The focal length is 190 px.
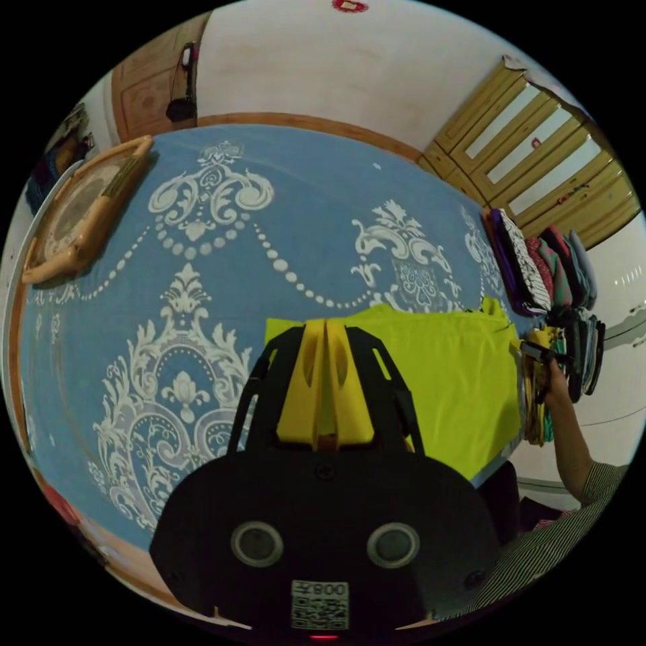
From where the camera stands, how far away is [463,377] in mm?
318

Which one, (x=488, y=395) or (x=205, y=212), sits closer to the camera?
(x=205, y=212)

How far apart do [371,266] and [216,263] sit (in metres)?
0.26

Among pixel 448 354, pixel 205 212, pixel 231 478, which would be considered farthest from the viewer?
pixel 448 354

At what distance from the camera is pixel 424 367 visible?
29.5 cm

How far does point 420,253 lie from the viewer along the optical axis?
1.226 ft

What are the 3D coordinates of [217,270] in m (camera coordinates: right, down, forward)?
(-0.158, -0.085, 0.243)

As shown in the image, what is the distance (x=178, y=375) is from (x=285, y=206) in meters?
0.32

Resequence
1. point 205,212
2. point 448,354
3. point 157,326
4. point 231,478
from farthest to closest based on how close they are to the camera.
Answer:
point 448,354 > point 205,212 > point 157,326 > point 231,478

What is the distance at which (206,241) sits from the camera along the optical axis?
246mm

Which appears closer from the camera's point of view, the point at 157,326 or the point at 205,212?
the point at 157,326

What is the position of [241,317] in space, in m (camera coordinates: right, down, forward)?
(-0.113, -0.015, 0.241)

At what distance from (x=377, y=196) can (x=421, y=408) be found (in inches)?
17.88

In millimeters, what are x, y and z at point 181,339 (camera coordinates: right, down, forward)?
(-193, 15, 210)

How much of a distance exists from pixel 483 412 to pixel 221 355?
0.53 metres

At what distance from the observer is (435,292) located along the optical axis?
1.183ft

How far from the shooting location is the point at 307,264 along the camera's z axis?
28.5 centimetres

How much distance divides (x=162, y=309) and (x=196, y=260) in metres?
0.09

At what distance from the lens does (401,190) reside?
413mm

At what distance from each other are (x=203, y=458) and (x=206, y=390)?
0.09m

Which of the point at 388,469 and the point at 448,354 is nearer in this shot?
the point at 388,469

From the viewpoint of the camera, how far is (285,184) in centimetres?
30.7

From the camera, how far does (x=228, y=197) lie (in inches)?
10.64
